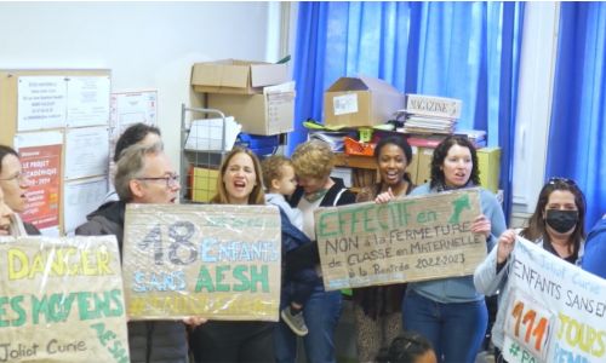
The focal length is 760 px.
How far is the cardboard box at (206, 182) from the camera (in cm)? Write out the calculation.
Opposite edges: (204, 167), (204, 202)
Actual span ≈ 18.9 cm
Apparent span = 202 - 167 = 35 px
Distance from the camera = focal length × actual span / apparent span = 760 × 18.9 / 35 = 410.4 cm
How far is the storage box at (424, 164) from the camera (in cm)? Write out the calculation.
Opposite edges: (425, 147), (420, 184)
Actual span ≈ 21.0 cm
Apparent span = √((425 - 420)² + (184 - 147)²) = 37 px
Distance from the camera = focal length × actual span / apparent span = 760 × 21.0 / 37 = 431.4 cm
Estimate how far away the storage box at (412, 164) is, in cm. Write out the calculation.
Opposite edges: (416, 146), (412, 183)
Actual span ≈ 21.2 cm
Apparent span = √((416 - 412)² + (183 - 146)²) = 37 px
Distance from the camera = focal length × actual span / apparent span = 760 × 21.2 / 37 = 435.5 cm
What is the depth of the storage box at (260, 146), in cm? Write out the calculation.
Opposite edges: (235, 143), (278, 147)
Actual span ≈ 24.9 cm
Apparent span = √((278 - 235)² + (147 - 143)²) = 43 px
Distance from the camera = focal length × actual span / apparent span = 760 × 24.9 / 43 = 440.1 cm
